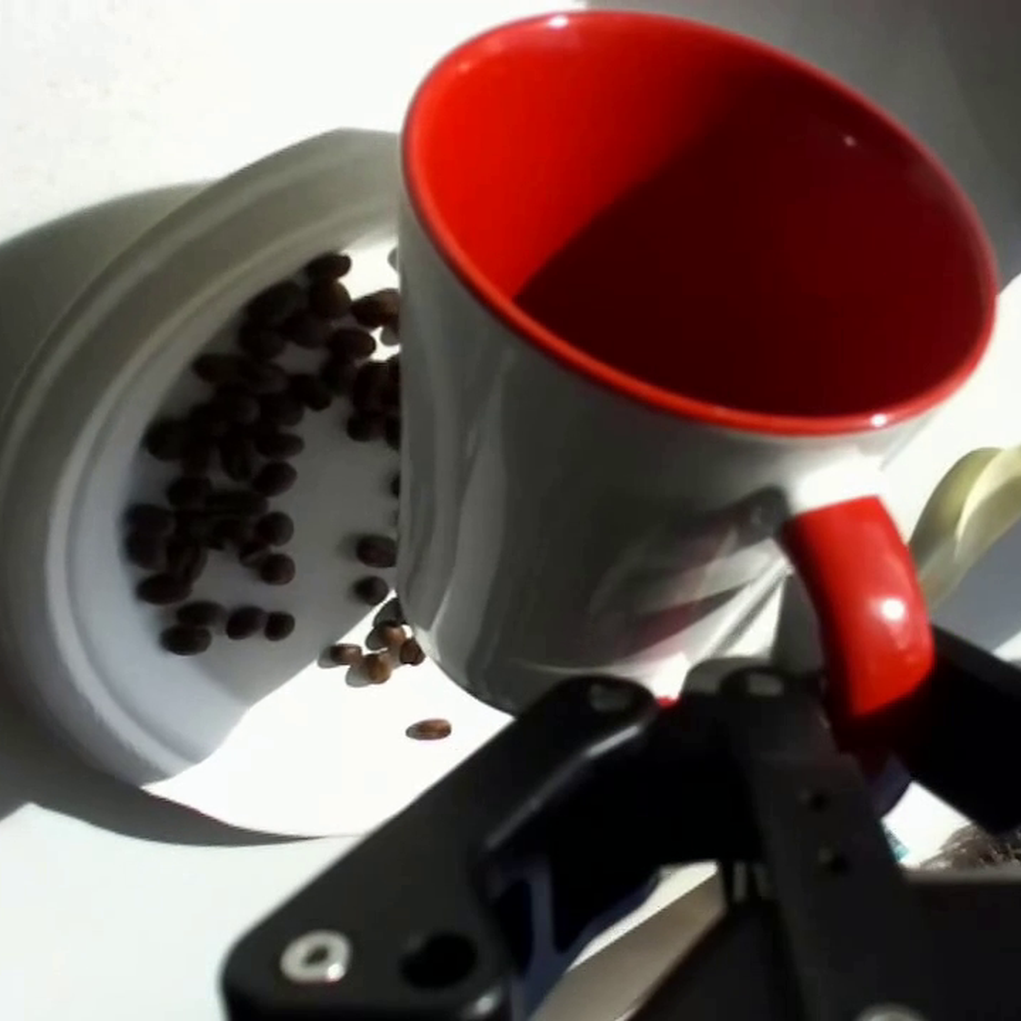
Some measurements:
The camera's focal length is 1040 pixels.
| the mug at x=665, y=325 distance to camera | 19 centimeters |
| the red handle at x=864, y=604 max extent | 3 centimeters |
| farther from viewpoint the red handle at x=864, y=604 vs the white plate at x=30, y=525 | The white plate |
